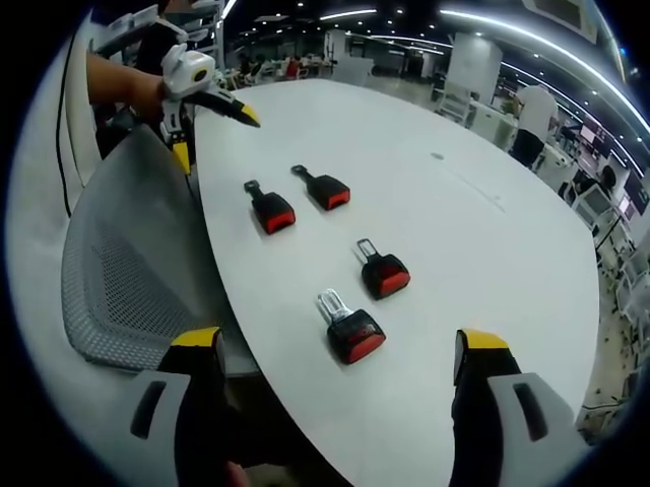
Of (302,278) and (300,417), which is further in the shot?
(302,278)

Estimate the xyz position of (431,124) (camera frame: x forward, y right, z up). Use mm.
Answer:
(866, 494, 589)

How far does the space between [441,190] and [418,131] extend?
435 mm

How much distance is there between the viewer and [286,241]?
1.073 ft

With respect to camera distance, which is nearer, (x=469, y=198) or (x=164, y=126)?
(x=164, y=126)

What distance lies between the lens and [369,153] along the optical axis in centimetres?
55.6

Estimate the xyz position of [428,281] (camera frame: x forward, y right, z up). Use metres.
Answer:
(0.298, 0.145, -0.058)

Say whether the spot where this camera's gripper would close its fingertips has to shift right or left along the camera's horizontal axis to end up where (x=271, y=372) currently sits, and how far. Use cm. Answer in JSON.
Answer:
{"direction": "left", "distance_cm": 6.9}

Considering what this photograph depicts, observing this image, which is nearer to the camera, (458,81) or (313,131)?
(313,131)

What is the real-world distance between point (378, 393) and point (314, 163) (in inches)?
18.69

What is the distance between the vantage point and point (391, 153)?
0.577 metres

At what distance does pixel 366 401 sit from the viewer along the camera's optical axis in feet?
0.608

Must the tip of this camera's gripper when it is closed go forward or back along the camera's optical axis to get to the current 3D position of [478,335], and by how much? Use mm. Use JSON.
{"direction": "back", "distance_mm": 35}

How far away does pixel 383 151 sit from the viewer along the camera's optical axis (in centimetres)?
57.4

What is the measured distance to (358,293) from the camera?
0.277 m

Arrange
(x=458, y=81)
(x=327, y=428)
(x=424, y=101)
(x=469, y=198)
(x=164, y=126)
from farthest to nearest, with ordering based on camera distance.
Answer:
(x=424, y=101) → (x=458, y=81) → (x=469, y=198) → (x=164, y=126) → (x=327, y=428)

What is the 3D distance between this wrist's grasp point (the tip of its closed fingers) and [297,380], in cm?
12.0

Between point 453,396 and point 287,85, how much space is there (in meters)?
1.863

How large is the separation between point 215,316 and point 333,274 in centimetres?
17.1

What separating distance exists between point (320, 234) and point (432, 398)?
287mm

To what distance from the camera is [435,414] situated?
170mm

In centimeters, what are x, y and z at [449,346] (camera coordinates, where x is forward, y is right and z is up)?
(23.0, 15.6, -13.7)

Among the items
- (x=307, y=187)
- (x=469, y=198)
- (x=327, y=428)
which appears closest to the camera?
(x=327, y=428)

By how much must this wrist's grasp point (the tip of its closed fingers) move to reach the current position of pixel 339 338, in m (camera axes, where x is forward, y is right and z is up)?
(0.089, 0.005, -0.040)

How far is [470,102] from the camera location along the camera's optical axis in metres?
2.088

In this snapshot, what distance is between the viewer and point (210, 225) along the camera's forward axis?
13.23 inches

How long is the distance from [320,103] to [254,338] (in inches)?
40.47
